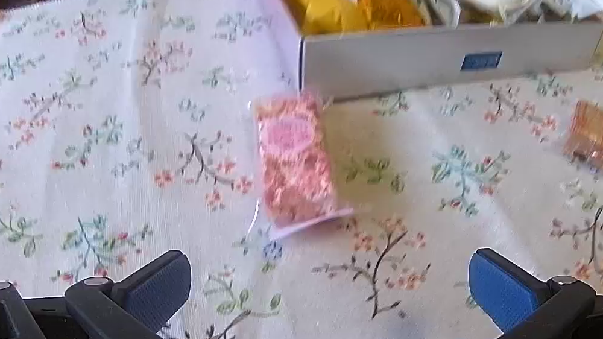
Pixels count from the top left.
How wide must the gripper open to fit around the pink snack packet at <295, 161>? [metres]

0.033

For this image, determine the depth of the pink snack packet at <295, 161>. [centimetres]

21.7

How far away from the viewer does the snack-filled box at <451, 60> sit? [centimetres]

28.7

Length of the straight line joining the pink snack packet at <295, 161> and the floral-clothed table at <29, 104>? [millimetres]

217

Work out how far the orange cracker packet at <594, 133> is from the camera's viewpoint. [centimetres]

24.6

